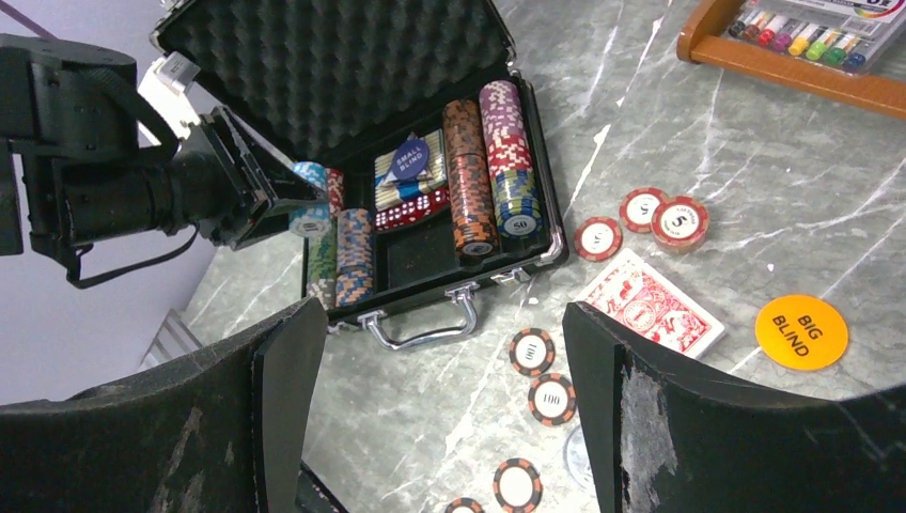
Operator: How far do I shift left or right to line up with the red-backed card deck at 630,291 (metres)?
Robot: Right by 0.132m.
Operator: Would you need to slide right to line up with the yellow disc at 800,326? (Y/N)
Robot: Y.
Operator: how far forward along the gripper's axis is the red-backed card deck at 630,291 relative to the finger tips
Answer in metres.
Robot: 0.121m.
